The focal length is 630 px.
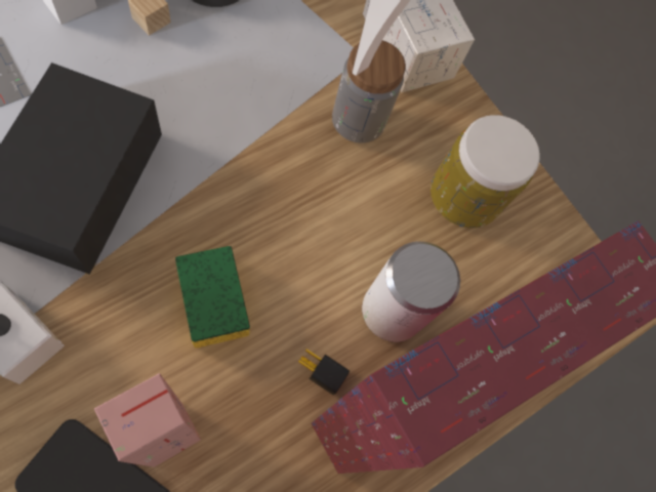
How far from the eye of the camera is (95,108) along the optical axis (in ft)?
2.009

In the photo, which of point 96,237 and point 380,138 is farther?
point 380,138

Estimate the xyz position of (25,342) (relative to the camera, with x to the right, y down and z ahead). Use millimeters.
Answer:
(-264, 84, 548)

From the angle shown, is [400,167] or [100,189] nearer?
[100,189]

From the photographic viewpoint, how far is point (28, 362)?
0.557m

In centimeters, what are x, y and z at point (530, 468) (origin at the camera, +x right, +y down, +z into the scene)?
(43.5, 47.9, 135.1)

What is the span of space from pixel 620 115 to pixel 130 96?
149.1 cm

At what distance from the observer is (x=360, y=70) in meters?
0.371

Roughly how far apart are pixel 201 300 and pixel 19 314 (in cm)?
15.8

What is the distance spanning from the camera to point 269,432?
59.5 centimetres

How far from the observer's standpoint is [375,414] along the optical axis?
355 mm

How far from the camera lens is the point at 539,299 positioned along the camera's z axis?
1.162 ft

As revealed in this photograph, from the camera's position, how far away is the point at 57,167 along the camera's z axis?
58.6cm

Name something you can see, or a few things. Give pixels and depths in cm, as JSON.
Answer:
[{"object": "box", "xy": [494, 359], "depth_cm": 33.9}, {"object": "cube", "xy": [150, 14], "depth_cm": 70.4}, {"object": "jar", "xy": [368, 94], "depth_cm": 62.9}]

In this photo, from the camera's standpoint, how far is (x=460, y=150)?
61.5cm

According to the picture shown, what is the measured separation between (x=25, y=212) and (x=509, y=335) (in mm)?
441

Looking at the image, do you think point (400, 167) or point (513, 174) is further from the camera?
point (400, 167)

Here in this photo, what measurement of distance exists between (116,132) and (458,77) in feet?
1.344
